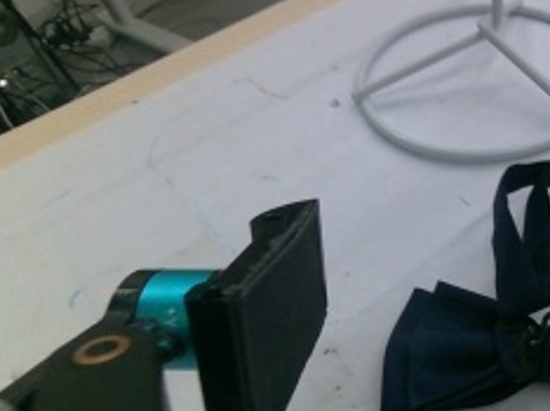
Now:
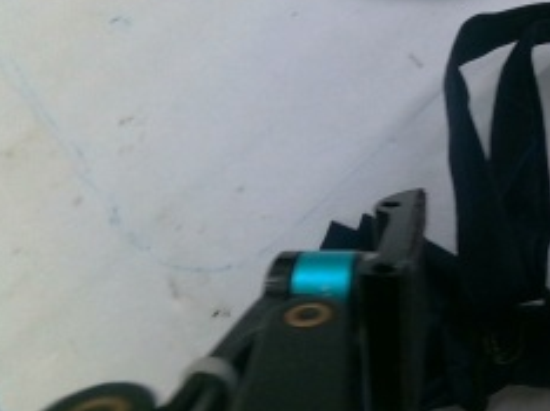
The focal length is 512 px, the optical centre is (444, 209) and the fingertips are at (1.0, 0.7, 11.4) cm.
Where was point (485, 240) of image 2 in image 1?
[518, 279]
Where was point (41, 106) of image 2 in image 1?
[209, 225]
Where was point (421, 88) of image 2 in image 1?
[470, 216]
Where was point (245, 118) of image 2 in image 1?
[352, 232]
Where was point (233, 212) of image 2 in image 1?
[342, 287]
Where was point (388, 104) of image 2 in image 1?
[449, 225]
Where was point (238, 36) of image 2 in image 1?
[348, 187]
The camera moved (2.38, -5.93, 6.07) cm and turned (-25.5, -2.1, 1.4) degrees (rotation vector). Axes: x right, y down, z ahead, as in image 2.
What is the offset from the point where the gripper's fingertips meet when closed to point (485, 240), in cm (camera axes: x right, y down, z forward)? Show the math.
In image 1: (518, 279)
Lens distortion: small
Corrected for the turn = (518, 279) rotated by (25.5, 2.1, -1.4) degrees = (540, 43)
Shift in y = 43 − 240 = -197 px
Pixels from centre = 43 − 209 = -166 px
Depth = (focal length × move down − pixels from centre × move ahead) ÷ shift = (512 × (-5.93) − (-166) × 6.07) ÷ (-197) = (-3036.16 − (-1007.62)) ÷ (-197) = -2028.54 ÷ (-197) = 10.3 cm
Right of the camera = (x − centre x) × depth ÷ focal length = (485 − 444) × 10.3 ÷ 512 = 0.8 cm
Down from the camera = (y − centre y) × depth ÷ focal length = (240 − 209) × 10.3 ÷ 512 = 0.6 cm
Offset = (right, down, depth) − fingertips = (0.8, 0.6, 10.3) − (1.0, 0.7, 11.4) = (-0.2, -0.1, -1.1) cm
Between the fingers? yes
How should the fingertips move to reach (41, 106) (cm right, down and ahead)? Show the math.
In image 1: (209, 225)
Lens distortion: small
Corrected for the turn = (209, 225) rotated by (25.5, 2.1, -1.4) degrees = (210, -8)
Shift in x = 210 − 41 = 169 px
Pixels from centre = 210 − 444 = -234 px
Depth = (focal length × move right − pixels from centre × move ahead) ÷ shift = (512 × 2.38 − (-234) × 6.07) ÷ 169 = (1218.56 − (-1420.38)) ÷ 169 = 2638.94 ÷ 169 = 15.6 cm
Right of the camera = (x − centre x) × depth ÷ focal length = (41 − 444) × 15.6 ÷ 512 = -12.3 cm
Down from the camera = (y − centre y) × depth ÷ focal length = (106 − 209) × 15.6 ÷ 512 = -3.1 cm
Offset = (right, down, depth) − fingertips = (-12.3, -3.1, 15.6) − (1.0, 0.7, 11.4) = (-13.3, -3.8, 4.2) cm
Between the fingers? no
